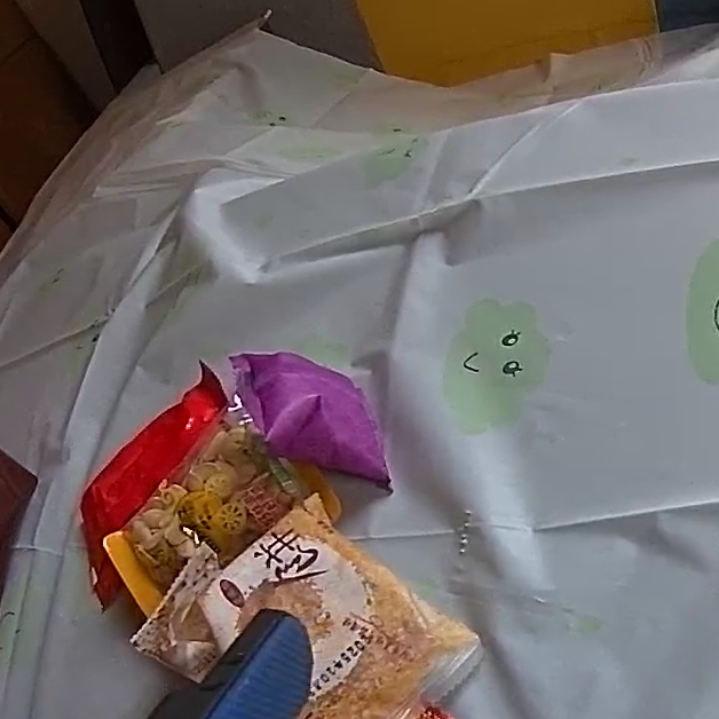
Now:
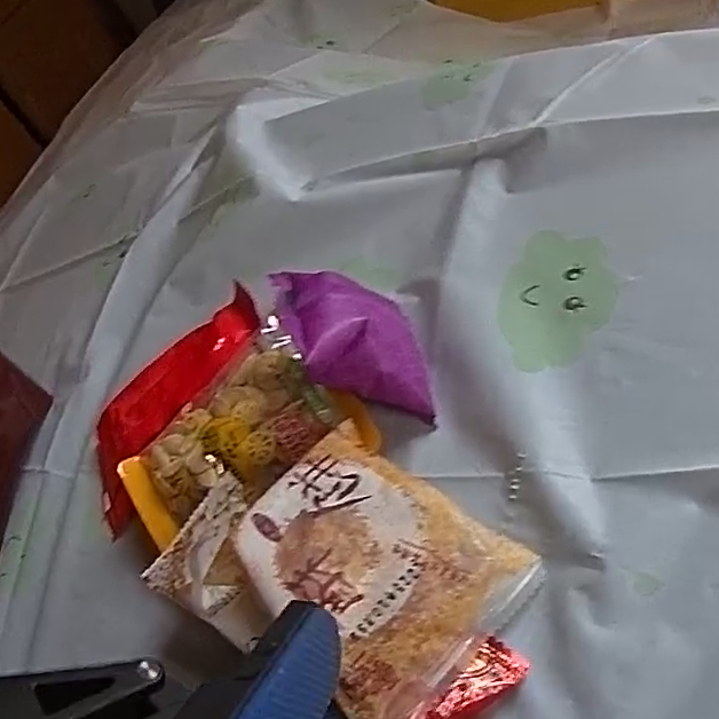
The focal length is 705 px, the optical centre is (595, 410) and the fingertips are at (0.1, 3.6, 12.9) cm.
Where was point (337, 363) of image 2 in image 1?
[296, 437]
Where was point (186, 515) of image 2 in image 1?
[168, 583]
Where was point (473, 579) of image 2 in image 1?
[413, 655]
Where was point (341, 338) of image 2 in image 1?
[298, 414]
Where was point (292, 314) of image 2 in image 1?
[252, 394]
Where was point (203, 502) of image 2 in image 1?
[183, 570]
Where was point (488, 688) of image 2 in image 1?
out of view
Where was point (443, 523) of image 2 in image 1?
[390, 601]
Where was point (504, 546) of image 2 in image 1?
[444, 625]
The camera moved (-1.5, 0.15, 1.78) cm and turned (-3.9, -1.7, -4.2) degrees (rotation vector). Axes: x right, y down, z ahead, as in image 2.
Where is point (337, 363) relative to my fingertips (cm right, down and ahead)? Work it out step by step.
In image 1: (296, 437)
Lens distortion: too large to triangulate
Depth ≈ 22.0 cm
Right of the camera ≈ -8.5 cm
Down from the camera ≈ -1.5 cm
Offset = (right, down, depth) − fingertips = (-8.5, -1.5, 22.0) − (0.1, 3.6, 12.9) = (-8.6, -5.1, 9.1) cm
Between the fingers? no
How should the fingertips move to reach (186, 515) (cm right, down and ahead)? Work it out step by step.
In image 1: (168, 583)
Lens distortion: too large to triangulate
Depth ≈ 23.2 cm
Right of the camera ≈ -15.5 cm
Down from the camera ≈ 4.0 cm
Offset = (right, down, depth) − fingertips = (-15.5, 4.0, 23.2) − (0.1, 3.6, 12.9) = (-15.6, 0.4, 10.3) cm
Between the fingers? no
